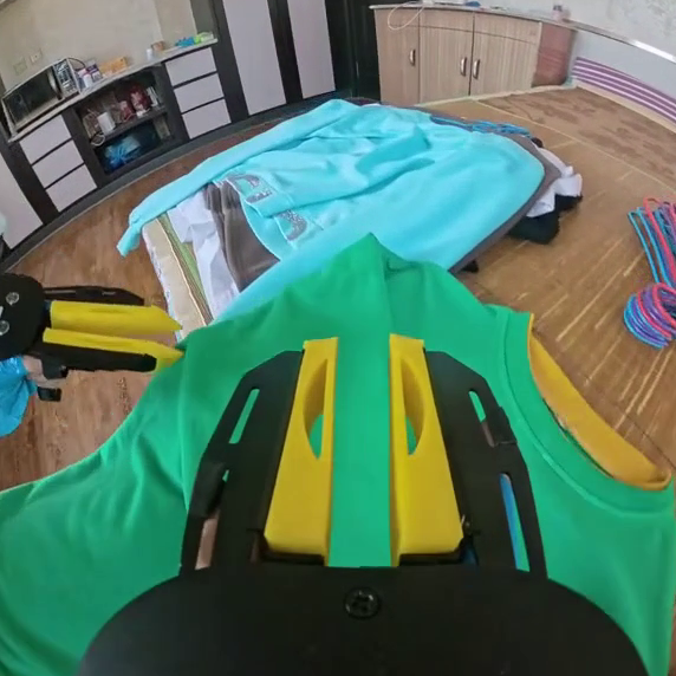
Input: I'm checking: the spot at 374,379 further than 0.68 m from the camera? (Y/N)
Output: N.
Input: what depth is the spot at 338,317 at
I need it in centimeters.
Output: 33.5
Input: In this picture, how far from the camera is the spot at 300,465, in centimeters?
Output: 7.3
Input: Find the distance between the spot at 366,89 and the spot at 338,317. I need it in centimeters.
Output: 329.3
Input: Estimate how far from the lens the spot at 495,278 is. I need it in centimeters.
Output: 39.8
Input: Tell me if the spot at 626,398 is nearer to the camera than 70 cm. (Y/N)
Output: Y.
